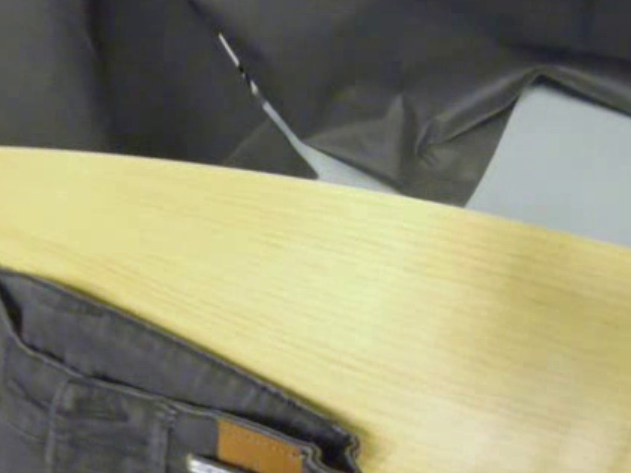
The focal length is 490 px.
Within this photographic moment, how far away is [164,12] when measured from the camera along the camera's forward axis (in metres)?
0.637

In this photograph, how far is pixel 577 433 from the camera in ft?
0.376

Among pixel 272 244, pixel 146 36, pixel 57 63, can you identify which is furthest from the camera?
pixel 146 36

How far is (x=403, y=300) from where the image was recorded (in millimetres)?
153

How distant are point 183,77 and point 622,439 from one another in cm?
78.6

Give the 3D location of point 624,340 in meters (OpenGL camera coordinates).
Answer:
(0.092, -0.031, -0.118)

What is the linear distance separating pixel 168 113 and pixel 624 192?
84.9 centimetres

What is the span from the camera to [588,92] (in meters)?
0.819

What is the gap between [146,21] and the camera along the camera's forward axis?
61.6cm

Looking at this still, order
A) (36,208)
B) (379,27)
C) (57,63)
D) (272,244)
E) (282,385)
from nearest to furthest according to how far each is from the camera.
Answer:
1. (282,385)
2. (272,244)
3. (36,208)
4. (57,63)
5. (379,27)

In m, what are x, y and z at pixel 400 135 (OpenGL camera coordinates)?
(0.174, 0.239, -0.961)

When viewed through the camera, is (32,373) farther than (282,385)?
Yes

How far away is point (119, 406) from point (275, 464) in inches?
2.78

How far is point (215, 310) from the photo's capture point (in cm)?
18.4

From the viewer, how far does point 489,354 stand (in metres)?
0.135

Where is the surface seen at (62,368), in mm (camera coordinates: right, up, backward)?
(-109, -61, -179)

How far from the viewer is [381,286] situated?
158 millimetres

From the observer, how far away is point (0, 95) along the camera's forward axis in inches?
18.64

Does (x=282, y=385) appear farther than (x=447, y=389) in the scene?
Yes

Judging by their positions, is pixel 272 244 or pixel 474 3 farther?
pixel 474 3

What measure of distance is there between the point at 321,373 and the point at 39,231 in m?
0.214

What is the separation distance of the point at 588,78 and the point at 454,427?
923 millimetres

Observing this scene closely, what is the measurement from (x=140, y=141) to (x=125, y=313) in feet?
1.895
